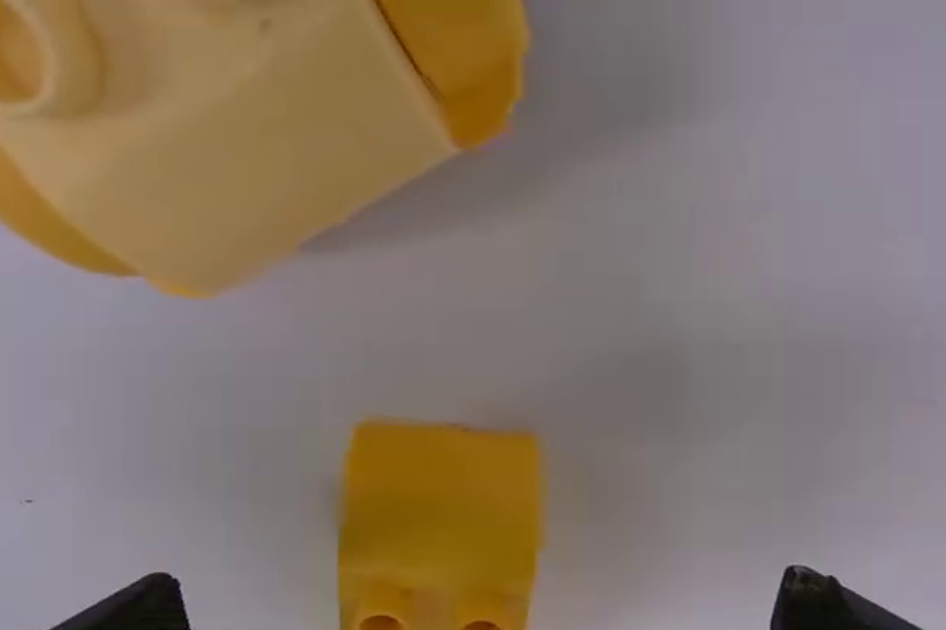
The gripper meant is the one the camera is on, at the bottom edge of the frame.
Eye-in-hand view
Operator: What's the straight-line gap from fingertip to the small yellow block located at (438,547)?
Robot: approx. 0.5 inches
